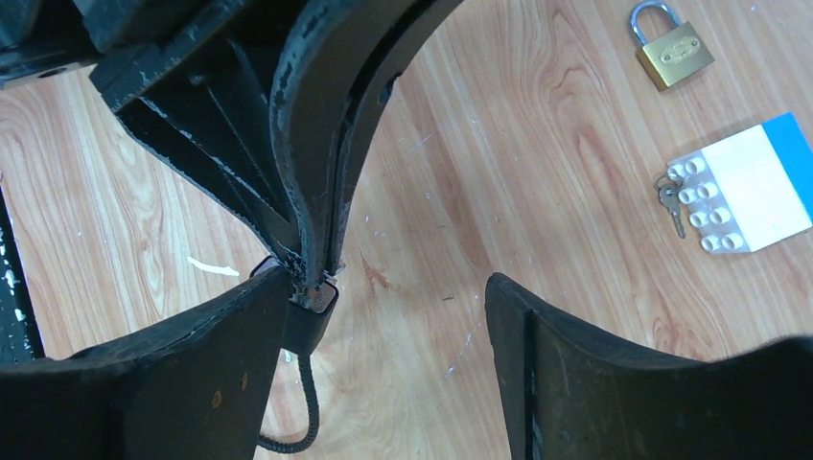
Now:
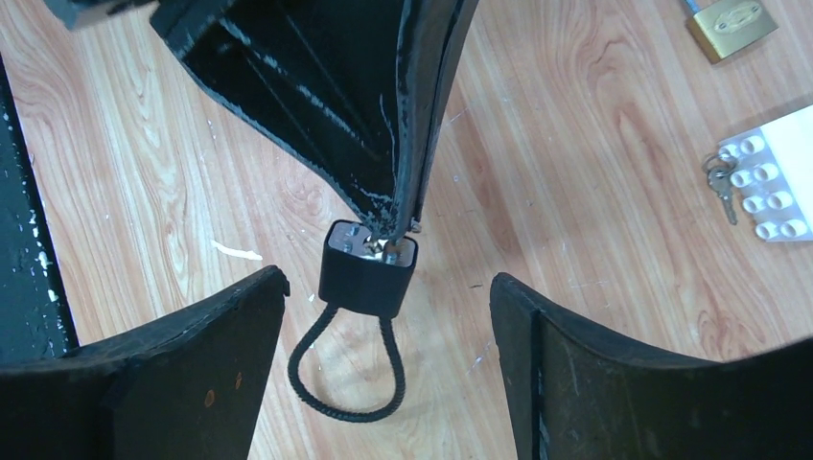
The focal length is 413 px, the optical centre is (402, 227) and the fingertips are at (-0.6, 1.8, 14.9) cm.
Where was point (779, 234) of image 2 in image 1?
[721, 246]
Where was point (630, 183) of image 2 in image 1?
[589, 200]
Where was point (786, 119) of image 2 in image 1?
[724, 142]
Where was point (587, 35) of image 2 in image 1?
[548, 63]
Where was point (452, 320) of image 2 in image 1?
[426, 332]
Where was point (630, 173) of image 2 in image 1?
[589, 191]
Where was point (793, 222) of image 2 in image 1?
[731, 236]
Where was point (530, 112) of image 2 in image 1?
[497, 133]
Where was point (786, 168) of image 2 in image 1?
[724, 187]
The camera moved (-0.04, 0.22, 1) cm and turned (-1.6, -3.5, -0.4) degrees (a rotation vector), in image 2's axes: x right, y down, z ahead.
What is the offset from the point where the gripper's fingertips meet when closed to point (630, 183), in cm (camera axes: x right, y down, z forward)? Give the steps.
In image 1: (589, 200)
Lens distortion: small
With the camera's turn undone = (589, 200) rotated by (1.6, 3.5, 0.4) degrees = (621, 189)
Shift in x = 621 - 630 = -9 px, too small to triangulate
Estimated depth ≈ 24.2 cm
Right of the camera = (x - centre x) * depth / focal length = (630 - 402) * 24.2 / 413 = 13.4 cm
Down from the camera = (y - centre y) * depth / focal length = (183 - 227) * 24.2 / 413 = -2.6 cm
Offset = (right, down, depth) - fingertips = (13.4, -2.6, 24.2) - (-0.6, 1.8, 14.9) = (14.0, -4.4, 9.3) cm
Is that point where the fingertips would close? no
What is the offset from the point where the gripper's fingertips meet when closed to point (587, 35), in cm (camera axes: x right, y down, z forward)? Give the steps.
In image 1: (548, 63)
Lens distortion: small
With the camera's turn undone = (548, 63) rotated by (1.6, 3.5, 0.4) degrees = (580, 46)
Shift in y = 46 - 35 = 11 px
Pixels from centre = 46 - 227 = -181 px
Depth = (focal length * move down - pixels from centre * move ahead) / shift = (413 * 0.22 - (-181) * 1) / 11 = (90.86 - (-181)) / 11 = 271.86 / 11 = 24.7 cm
Right of the camera ≈ 11.2 cm
Down from the camera ≈ -11.6 cm
Offset = (right, down, depth) - fingertips = (11.2, -11.6, 24.7) - (-0.6, 1.8, 14.9) = (11.8, -13.4, 9.8) cm
Is that point where the fingertips would close? no
